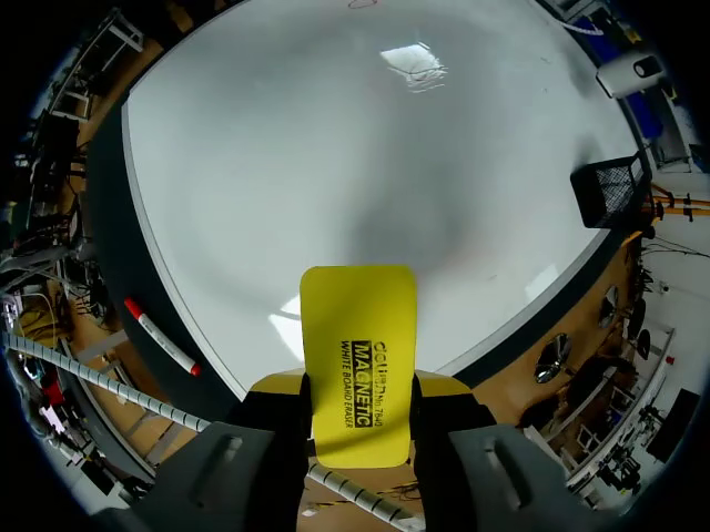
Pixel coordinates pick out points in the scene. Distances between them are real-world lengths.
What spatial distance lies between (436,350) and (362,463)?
14.1 centimetres

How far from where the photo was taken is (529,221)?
18.6 cm

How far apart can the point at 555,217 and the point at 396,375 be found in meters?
0.244

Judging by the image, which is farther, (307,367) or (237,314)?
(237,314)

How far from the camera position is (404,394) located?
8.5cm

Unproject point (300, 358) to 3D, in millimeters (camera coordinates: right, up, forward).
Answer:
(-56, -81, 201)

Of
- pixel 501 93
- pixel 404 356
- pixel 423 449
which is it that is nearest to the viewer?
pixel 423 449

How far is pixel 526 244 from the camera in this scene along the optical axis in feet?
0.623

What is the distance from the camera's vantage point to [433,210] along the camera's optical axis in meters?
0.184

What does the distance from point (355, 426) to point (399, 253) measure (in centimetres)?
13.7

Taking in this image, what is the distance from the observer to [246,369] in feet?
0.665

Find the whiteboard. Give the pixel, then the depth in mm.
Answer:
[334, 144], 174 mm

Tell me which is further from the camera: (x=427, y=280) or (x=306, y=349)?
(x=427, y=280)

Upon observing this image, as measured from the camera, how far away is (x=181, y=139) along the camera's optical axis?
165mm

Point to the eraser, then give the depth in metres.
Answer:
(357, 355), 0.087 metres

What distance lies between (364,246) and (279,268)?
0.242 ft

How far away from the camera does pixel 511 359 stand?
0.218 metres

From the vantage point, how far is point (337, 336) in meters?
0.088

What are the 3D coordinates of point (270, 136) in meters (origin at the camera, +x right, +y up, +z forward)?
(-0.080, 0.119, 0.171)
